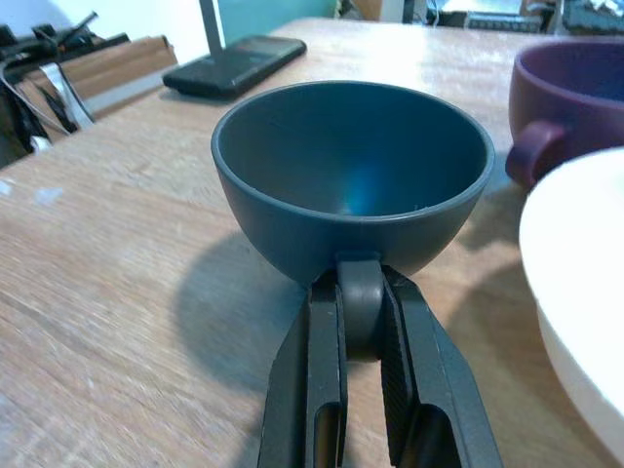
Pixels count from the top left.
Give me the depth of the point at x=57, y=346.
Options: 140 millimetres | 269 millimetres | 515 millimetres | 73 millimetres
140 millimetres
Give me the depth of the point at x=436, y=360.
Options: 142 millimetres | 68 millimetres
68 millimetres
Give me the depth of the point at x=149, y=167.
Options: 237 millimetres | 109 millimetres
237 millimetres
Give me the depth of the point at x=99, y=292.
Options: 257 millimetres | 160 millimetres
160 millimetres
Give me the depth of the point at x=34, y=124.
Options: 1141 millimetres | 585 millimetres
585 millimetres
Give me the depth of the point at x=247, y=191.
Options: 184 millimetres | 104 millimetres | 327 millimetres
104 millimetres
